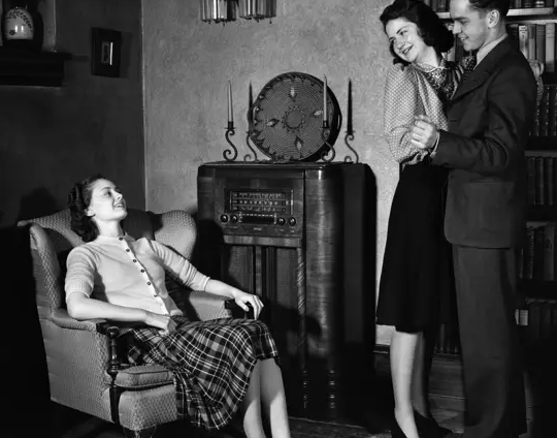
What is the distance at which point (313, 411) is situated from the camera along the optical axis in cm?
404

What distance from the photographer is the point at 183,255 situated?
3.79 metres

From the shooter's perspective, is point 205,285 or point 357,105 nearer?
point 205,285

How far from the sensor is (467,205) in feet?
10.3

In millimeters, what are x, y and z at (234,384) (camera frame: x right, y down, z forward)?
(-150, 568, 3132)

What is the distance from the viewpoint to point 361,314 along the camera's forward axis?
13.7 feet

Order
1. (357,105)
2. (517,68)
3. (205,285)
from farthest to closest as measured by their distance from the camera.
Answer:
1. (357,105)
2. (205,285)
3. (517,68)

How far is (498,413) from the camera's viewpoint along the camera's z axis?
3.24m

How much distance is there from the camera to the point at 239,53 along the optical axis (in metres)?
4.50

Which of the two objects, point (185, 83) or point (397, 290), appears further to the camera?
point (185, 83)

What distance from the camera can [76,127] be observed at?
13.8 ft

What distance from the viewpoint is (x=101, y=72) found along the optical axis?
4351mm

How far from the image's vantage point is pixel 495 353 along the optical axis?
10.5 ft

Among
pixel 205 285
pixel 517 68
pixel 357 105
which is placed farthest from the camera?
pixel 357 105

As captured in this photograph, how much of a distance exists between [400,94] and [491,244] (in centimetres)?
63

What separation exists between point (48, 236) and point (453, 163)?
1555mm

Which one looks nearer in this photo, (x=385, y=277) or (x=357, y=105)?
(x=385, y=277)

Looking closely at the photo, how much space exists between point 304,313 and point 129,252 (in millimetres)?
912

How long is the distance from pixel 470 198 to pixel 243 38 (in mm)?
1775

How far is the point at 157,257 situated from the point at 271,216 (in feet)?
2.08

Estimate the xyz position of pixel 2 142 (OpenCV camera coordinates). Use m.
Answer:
(-1.14, -0.32, 3.77)

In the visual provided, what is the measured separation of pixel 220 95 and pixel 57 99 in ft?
2.84

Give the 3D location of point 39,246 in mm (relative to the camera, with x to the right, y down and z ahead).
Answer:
(-895, 103, 3426)
